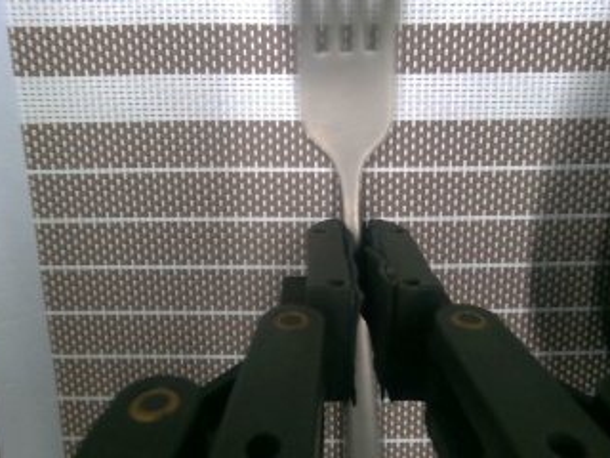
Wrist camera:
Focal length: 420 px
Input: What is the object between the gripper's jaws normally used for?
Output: It is normally used for picking up and eating food.
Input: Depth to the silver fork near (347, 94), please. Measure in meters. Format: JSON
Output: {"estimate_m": 0.100}
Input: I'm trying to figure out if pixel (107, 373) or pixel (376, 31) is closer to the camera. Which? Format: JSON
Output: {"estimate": "pixel (376, 31)"}
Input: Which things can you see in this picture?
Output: A metal fork, a striped woven mat and a black robotic gripper are in view.
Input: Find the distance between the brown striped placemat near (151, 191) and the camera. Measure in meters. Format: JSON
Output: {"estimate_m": 0.108}
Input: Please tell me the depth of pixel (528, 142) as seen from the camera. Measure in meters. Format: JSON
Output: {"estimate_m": 0.102}
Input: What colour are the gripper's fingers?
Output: Black
